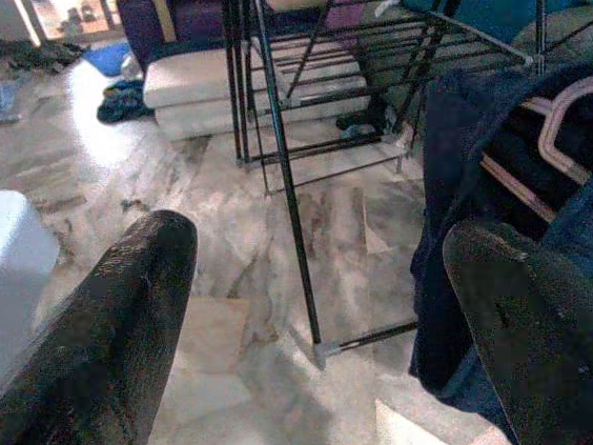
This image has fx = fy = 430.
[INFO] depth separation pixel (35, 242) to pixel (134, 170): 118.0cm
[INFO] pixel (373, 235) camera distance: 116.1cm
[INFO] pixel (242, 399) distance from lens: 85.8cm
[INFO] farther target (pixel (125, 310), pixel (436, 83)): Pixel (436, 83)
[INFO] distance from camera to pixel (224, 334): 96.6cm
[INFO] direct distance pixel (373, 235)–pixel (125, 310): 112.2cm
